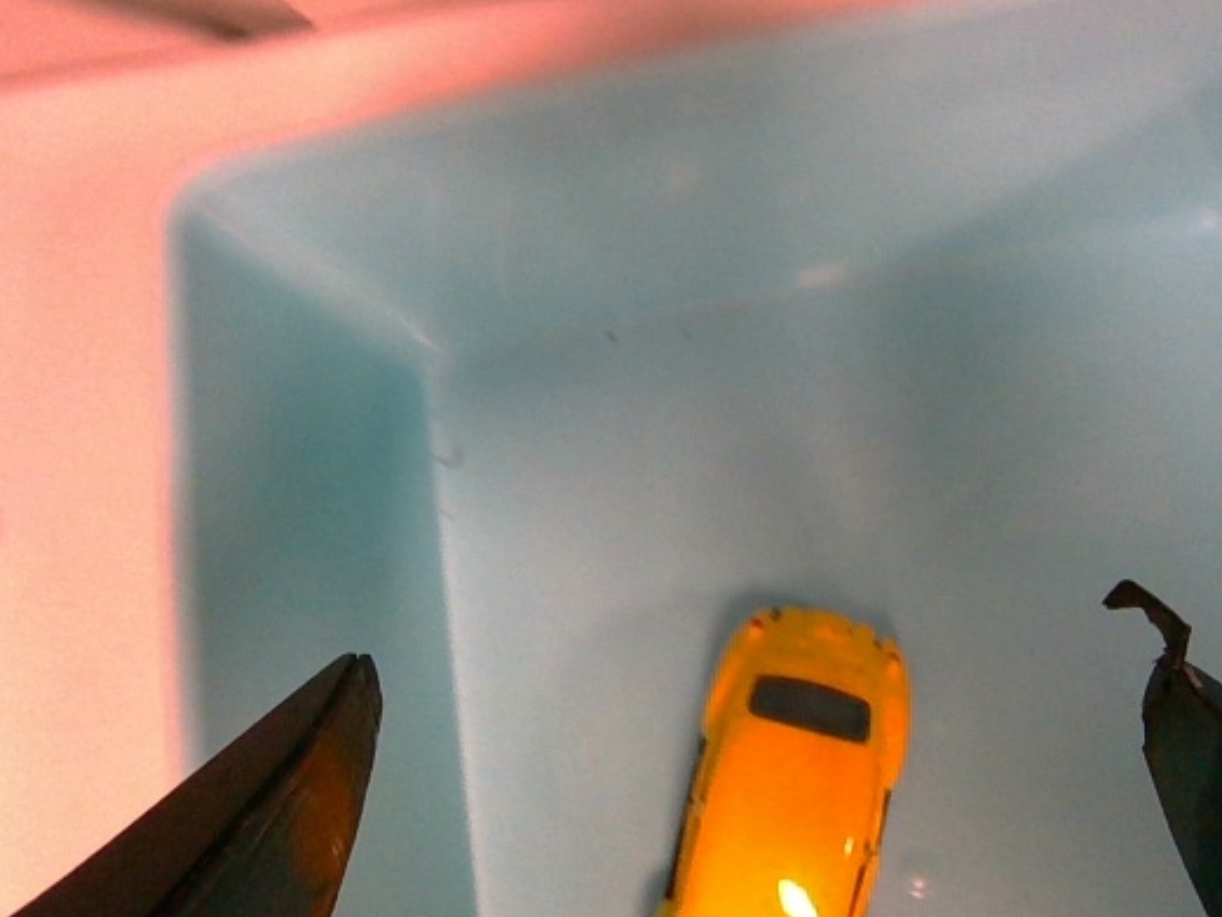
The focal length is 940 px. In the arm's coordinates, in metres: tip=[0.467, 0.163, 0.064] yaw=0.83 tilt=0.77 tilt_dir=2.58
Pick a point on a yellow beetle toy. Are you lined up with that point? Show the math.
Yellow beetle toy: pixel (779, 814)
Going straight down, the gripper lands at: (771, 674)
Offset right in the picture ≈ 0.002 m
Offset up in the picture ≈ -0.028 m
Picture right, in the arm's axes = (cos(yaw), sin(yaw)) = (cos(0.83), sin(0.83)) = (0.675, 0.738)
Picture up, in the arm's axes = (-sin(yaw), cos(yaw)) = (-0.738, 0.675)
Move = offset right × picture right + offset up × picture up = 0.002 × (0.675, 0.738) + (-0.028) × (-0.738, 0.675) = (0.022, -0.017) m
Target = tip + move = (0.467, 0.163) + (0.022, -0.017) = (0.489, 0.146) m
Length of the move = √(0.022² + (-0.017)²) = 0.028 m
Lined up (within 0.02 m)? 0.028 ≥ 0.02, so no
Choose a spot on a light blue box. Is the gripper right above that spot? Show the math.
Light blue box: pixel (845, 287)
Going straight down, the gripper lands at: (771, 674)
Offset right in the picture ≈ 0.019 m
Offset up in the picture ≈ 0.102 m
Picture right, in the arm's axes = (cos(yaw), sin(yaw)) = (cos(0.83), sin(0.83)) = (0.675, 0.738)
Picture up, in the arm's axes = (-sin(yaw), cos(yaw)) = (-0.738, 0.675)
Move = offset right × picture right + offset up × picture up = 0.019 × (0.675, 0.738) + 0.102 × (-0.738, 0.675) = (-0.062, 0.083) m
Target = tip + move = (0.467, 0.163) + (-0.062, 0.083) = (0.405, 0.246) m
Length of the move = √((-0.062)² + 0.083²) = 0.104 m
Lined up (within 0.02 m)? 0.104 ≥ 0.02, so no
